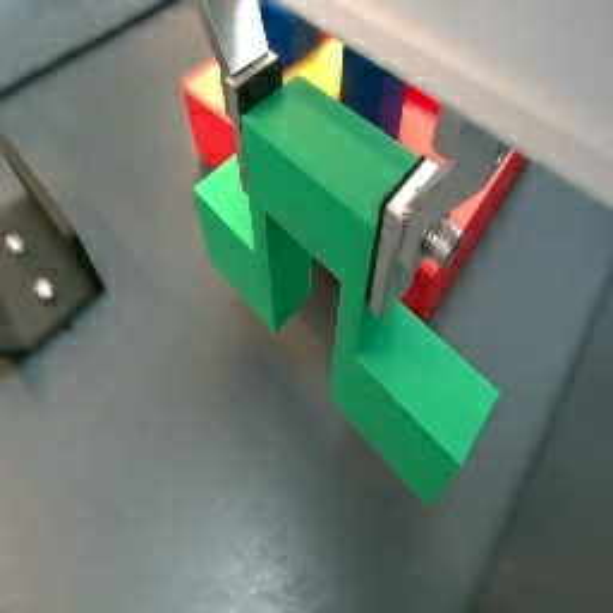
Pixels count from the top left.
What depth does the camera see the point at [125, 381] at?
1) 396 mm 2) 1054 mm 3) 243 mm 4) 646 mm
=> 3
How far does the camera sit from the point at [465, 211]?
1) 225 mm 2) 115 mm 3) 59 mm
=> 1
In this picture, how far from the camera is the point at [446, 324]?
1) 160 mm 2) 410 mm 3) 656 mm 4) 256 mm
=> 4
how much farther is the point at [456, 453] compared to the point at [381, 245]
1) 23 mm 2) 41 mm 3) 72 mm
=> 1
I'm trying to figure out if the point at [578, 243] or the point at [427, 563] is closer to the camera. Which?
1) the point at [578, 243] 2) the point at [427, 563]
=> 2
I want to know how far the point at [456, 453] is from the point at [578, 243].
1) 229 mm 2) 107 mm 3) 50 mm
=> 1
